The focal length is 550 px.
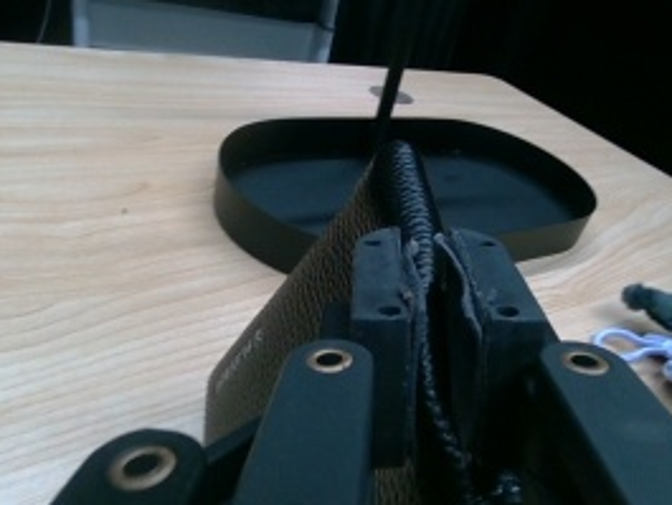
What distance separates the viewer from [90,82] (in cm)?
44.1

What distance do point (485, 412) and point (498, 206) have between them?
369 mm

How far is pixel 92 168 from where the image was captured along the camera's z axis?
34.2 centimetres

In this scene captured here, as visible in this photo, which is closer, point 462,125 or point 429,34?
point 462,125

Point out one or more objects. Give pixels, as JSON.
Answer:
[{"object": "dark pouch", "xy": [341, 270]}]

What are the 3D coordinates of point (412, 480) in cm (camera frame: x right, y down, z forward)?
(1.1, 3.4, 8.2)

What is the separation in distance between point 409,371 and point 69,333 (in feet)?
0.649

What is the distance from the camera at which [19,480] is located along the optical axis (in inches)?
7.23

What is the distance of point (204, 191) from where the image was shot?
13.75 inches

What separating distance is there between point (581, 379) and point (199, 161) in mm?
345

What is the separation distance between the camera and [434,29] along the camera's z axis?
177.4 cm

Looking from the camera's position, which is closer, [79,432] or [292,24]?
[79,432]

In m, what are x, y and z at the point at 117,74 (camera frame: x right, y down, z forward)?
(-0.181, -0.148, 0.467)

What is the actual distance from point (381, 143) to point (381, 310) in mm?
363

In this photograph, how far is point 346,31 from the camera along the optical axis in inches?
86.34

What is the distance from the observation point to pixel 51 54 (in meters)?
0.470

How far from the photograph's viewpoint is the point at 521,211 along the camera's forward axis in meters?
0.425

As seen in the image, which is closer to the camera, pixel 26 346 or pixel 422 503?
pixel 422 503
